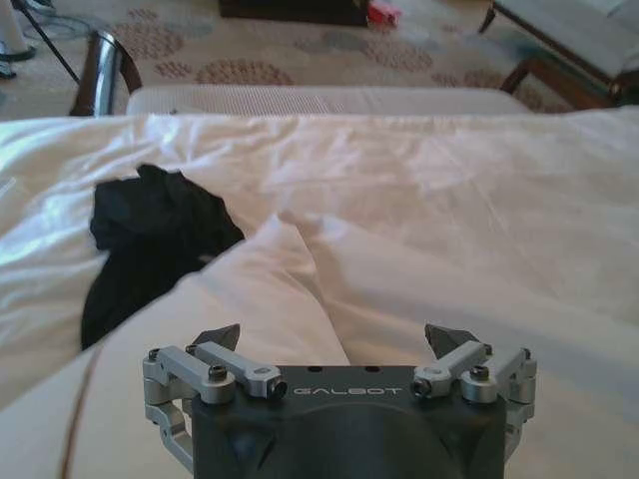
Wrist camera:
Input: The spot at (x=210, y=71) is how far from the camera (meters)? Format: JSON
Output: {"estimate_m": 2.42}
Input: Compared with the spot at (x=228, y=81), is the spot at (x=110, y=274) farther from the camera? Format: JSON
Output: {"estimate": false}
Input: Give me the depth of the spot at (x=138, y=41). In meters, please. Format: JSON
Output: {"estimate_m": 2.56}
